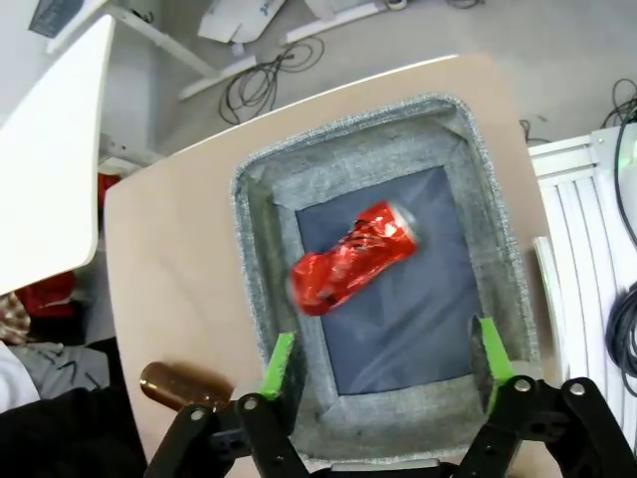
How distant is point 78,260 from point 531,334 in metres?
0.697

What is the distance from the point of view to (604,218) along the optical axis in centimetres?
38.1

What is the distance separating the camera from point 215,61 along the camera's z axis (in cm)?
159.1

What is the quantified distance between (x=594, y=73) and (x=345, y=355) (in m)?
1.351

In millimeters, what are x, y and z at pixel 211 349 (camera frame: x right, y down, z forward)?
(-133, 131, 425)

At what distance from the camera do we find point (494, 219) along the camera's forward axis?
0.275 meters

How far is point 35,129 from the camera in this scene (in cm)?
72.2

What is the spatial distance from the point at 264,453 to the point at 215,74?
1.789 m

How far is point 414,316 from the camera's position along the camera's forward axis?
0.336 m

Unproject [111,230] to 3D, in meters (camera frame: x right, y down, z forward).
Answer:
(-0.332, -0.022, 0.516)

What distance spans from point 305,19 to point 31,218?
1.350 m

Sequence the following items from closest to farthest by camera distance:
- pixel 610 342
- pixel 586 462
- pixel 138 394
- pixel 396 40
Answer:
1. pixel 586 462
2. pixel 610 342
3. pixel 138 394
4. pixel 396 40

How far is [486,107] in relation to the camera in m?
0.326

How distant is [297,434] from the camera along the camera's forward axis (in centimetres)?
30.2

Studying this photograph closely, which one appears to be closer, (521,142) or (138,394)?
(521,142)

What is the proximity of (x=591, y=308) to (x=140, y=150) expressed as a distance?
97.7 cm

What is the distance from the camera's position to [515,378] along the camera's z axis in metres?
0.096

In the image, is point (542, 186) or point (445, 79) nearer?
point (445, 79)

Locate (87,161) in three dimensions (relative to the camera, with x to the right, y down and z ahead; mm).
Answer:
(-448, -160, 588)

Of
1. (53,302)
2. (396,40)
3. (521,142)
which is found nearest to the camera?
(521,142)

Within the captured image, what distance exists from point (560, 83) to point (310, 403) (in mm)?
1304

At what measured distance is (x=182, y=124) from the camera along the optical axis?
161.9 cm
